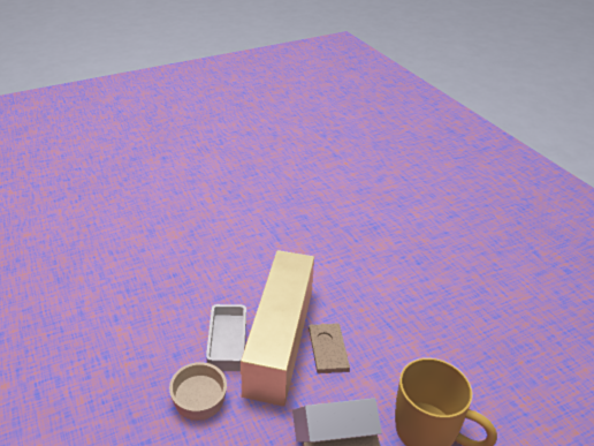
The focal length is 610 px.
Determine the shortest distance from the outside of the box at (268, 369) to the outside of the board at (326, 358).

Approximately 0.007 m.

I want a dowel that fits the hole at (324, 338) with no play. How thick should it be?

Approximately 0.020 m.

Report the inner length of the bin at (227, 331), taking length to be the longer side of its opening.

Approximately 0.083 m.

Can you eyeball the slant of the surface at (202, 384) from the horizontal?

Approximately 0°.

